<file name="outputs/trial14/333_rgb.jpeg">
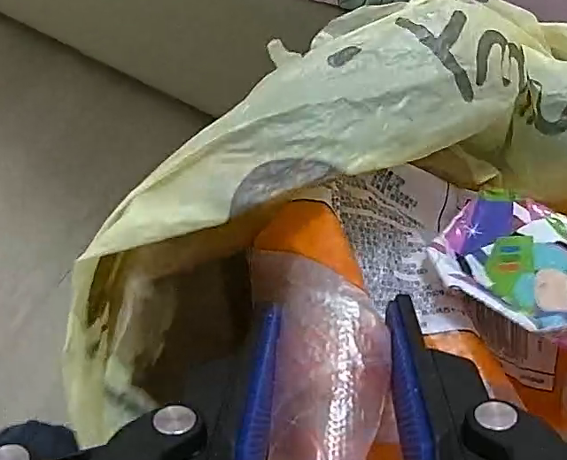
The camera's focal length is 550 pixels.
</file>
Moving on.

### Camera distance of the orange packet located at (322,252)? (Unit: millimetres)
Roughly 120mm from the viewpoint.

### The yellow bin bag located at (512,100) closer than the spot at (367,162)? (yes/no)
no

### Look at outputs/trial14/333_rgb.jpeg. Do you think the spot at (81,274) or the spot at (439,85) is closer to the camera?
The spot at (81,274), it seems.

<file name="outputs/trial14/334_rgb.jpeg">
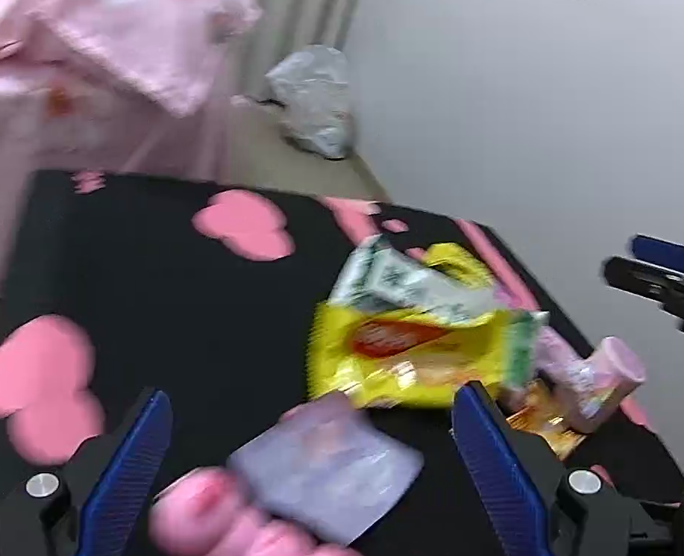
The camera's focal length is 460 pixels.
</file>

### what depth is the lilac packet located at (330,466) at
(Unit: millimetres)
That's 222mm.

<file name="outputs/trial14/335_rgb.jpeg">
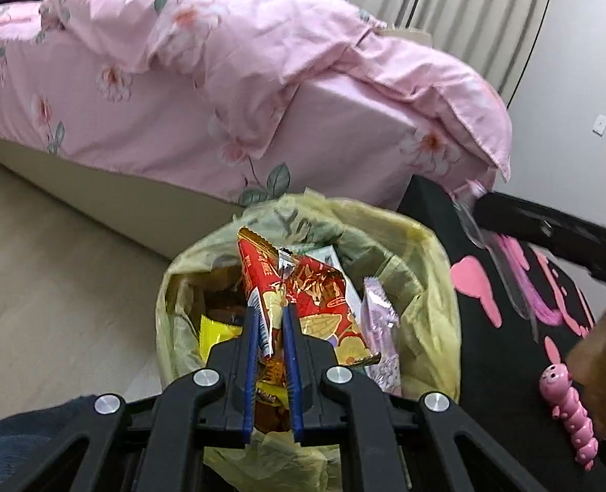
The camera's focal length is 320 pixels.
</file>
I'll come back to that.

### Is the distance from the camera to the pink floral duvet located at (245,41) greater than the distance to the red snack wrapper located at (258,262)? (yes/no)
yes

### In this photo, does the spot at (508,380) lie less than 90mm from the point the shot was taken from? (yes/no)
no

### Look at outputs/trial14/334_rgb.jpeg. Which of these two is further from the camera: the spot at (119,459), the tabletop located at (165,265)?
The tabletop located at (165,265) is farther.

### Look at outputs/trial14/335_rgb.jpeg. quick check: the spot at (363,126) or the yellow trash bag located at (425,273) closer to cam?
The yellow trash bag located at (425,273), it seems.

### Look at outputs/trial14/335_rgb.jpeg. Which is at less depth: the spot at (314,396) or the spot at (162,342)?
That's the spot at (314,396).

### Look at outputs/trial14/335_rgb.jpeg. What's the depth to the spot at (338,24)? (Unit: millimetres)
451mm from the camera.

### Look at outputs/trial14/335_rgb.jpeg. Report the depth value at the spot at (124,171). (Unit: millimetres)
621mm, roughly.

